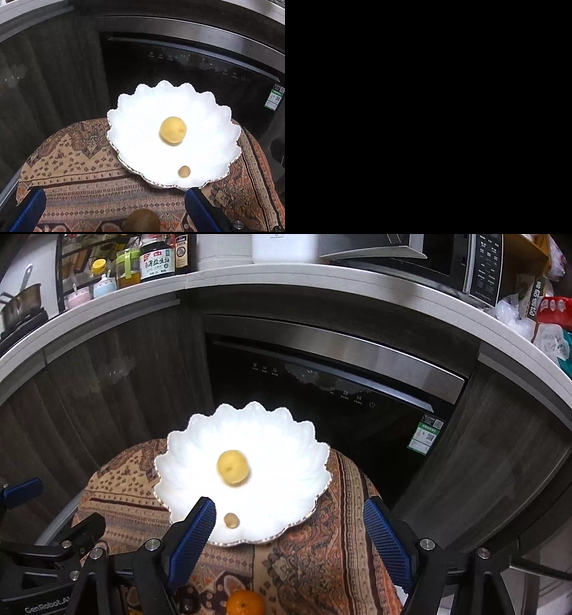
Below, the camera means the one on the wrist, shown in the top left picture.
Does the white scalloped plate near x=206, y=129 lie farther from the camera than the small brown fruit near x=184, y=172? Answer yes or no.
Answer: yes
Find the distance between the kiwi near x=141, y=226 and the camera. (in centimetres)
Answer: That's 21.5 centimetres.
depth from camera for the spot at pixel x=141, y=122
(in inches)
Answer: I'd say 15.7 inches.
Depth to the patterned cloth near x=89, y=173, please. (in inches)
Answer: Somewhere near 12.8 inches.
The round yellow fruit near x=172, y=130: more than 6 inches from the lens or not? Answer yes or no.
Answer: yes
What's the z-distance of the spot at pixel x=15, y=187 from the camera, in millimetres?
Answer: Maybe 346 millimetres.
